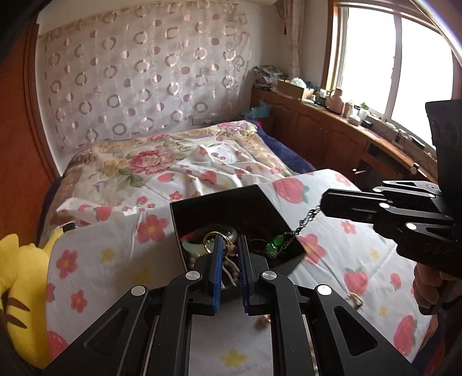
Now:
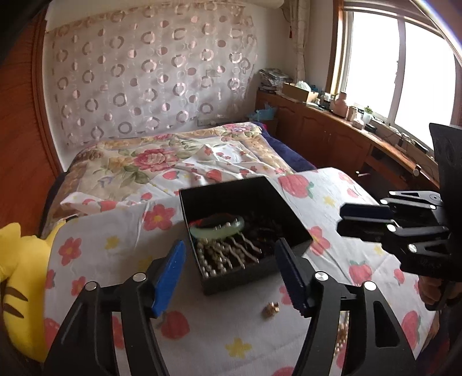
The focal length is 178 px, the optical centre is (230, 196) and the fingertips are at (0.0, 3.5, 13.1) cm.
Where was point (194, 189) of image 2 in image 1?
[184, 200]
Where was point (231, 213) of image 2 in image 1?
[224, 223]
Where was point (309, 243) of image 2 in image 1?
[304, 253]
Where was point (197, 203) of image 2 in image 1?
[189, 214]
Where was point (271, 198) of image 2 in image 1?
[264, 207]
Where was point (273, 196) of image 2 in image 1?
[265, 206]
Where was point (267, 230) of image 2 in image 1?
[260, 241]
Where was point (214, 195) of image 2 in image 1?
[205, 205]
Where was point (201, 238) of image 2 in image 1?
[193, 252]
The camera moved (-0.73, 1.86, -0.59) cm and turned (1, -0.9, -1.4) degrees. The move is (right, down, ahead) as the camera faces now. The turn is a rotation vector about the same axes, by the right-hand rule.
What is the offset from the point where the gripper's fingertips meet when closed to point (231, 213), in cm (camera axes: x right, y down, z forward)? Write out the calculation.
In image 1: (224, 223)
Lens distortion: small
With the camera's turn undone = (224, 223) rotated by (-1, 0.9, 1.4) degrees = (226, 226)
Shift in y = 226 − 213 = 13 px
Pixels from centre = 226 − 196 = 30 px
Depth = (focal length × move down − pixels from centre × move ahead) / shift = (178 × 1.86 − 30 × (-0.59)) / 13 = (331.08 − (-17.7)) / 13 = 348.78 / 13 = 26.8 cm
Right of the camera ≈ 0.2 cm
Down from the camera ≈ 2.4 cm
From the fingertips = (right, down, depth) − fingertips = (0.2, 2.4, 26.8) − (0.0, 3.5, 13.1) = (0.2, -1.1, 13.7) cm
Would the fingertips close on that exact spot? no
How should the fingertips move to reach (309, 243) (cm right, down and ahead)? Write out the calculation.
In image 1: (304, 253)
Lens distortion: too large to triangulate
Depth ≈ 17.9 cm
Right of the camera ≈ 8.7 cm
Down from the camera ≈ 5.2 cm
From the fingertips = (right, down, depth) − fingertips = (8.7, 5.2, 17.9) − (0.0, 3.5, 13.1) = (8.7, 1.7, 4.8) cm
Would the fingertips close on that exact spot? no
